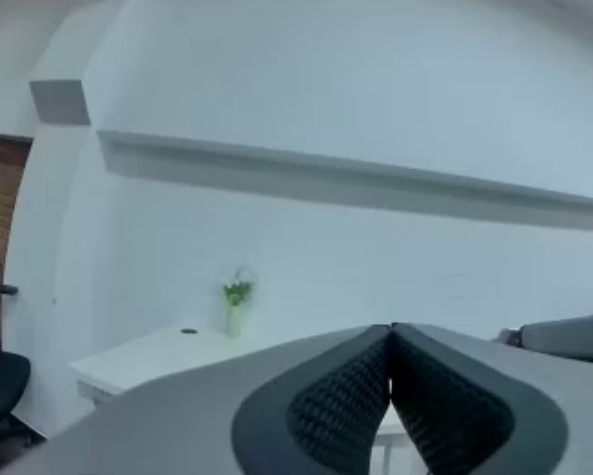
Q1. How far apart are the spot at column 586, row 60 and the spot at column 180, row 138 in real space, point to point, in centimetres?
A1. 251.2 cm

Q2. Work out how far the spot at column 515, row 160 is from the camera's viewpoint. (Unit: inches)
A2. 36.7 in

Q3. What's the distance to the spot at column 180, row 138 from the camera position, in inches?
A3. 44.4 in

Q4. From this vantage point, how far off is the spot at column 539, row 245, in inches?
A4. 40.6 in

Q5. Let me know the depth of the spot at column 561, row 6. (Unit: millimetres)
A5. 917 mm

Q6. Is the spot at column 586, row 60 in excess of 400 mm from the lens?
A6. yes

